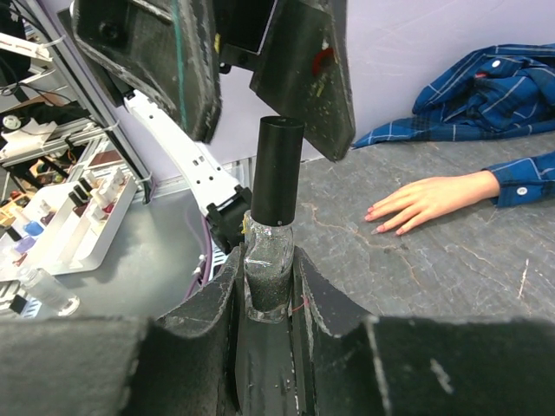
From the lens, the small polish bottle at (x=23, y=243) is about 72.5 cm away.
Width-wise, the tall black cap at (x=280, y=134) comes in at 1.4 cm.
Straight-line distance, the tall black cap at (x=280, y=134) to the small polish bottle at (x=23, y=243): 83.3 cm.
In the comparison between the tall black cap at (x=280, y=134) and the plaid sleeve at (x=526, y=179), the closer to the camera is the tall black cap.
